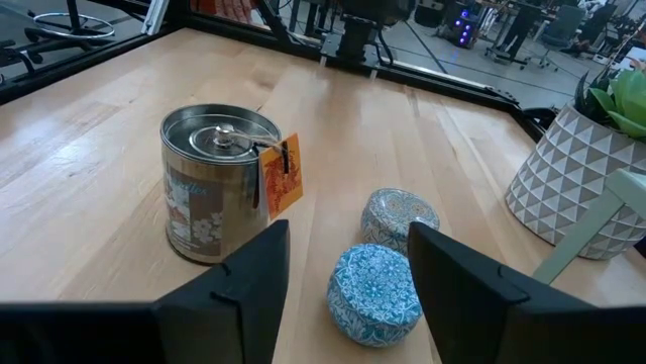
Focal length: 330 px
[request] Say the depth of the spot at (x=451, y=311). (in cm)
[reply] 7.8 centimetres
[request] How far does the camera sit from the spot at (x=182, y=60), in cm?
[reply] 52.7 centimetres
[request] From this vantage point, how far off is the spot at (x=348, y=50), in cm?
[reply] 67.2 centimetres
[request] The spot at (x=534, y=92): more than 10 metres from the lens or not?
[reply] No
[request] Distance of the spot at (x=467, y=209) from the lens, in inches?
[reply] 14.6 inches
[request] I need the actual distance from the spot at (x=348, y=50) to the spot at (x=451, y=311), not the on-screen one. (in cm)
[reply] 66.4 centimetres
